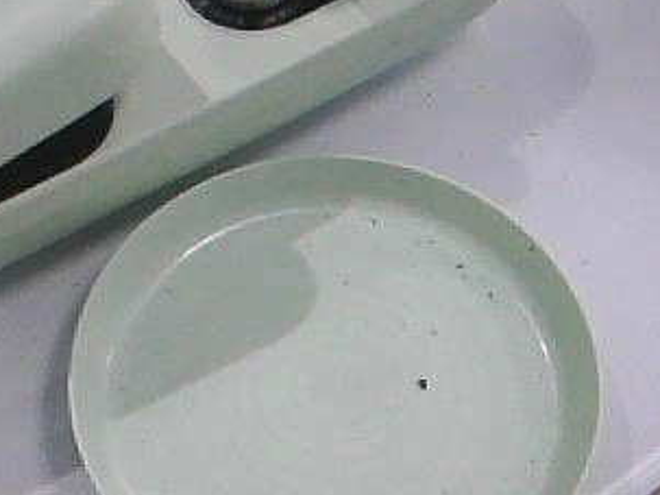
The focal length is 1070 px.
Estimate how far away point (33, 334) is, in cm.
39.3
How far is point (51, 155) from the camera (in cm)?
35.7
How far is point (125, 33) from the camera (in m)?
0.330
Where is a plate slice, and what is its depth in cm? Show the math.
Position in the image: (330, 354)
Endpoints: (80, 322), (595, 432)
Apparent size = sqrt((595 - 80)**2 + (432 - 322)**2) = 527 px
Real size ~ 18.4 cm
Depth = focal length * real size / apparent size = 1070 * 18.4 / 527 = 37.4 cm
